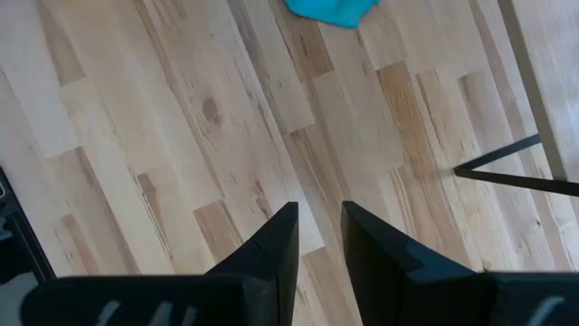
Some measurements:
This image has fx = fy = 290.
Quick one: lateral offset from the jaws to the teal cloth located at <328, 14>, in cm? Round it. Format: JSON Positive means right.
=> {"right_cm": 3}
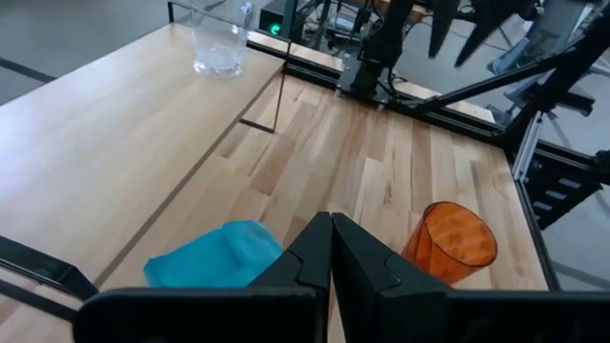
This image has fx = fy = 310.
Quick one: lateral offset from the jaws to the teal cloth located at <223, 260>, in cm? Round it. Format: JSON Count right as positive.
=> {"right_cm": -11}
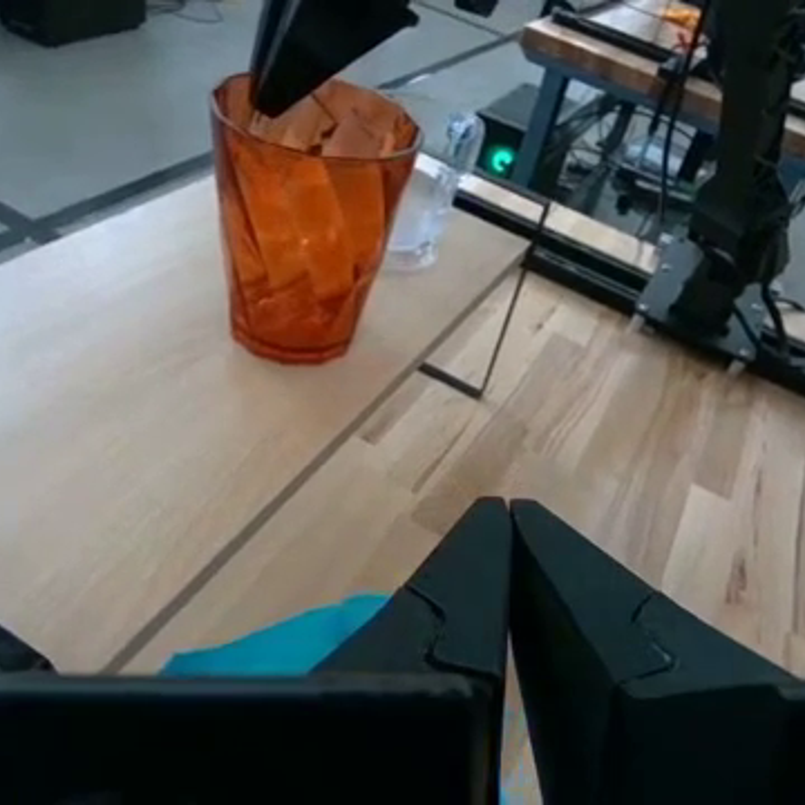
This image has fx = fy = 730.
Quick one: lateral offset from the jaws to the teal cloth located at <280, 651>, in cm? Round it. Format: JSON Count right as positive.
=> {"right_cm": -10}
